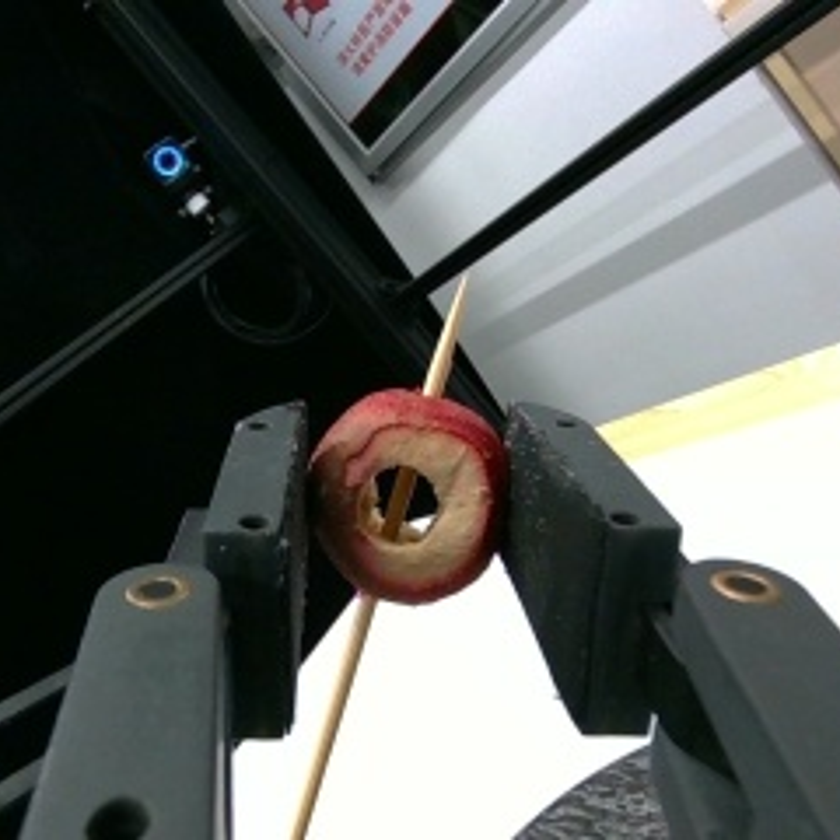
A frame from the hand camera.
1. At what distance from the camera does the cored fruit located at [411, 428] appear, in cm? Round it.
The cored fruit located at [411, 428] sits about 9 cm away.
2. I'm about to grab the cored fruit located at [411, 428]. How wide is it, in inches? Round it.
Close to 1 in.
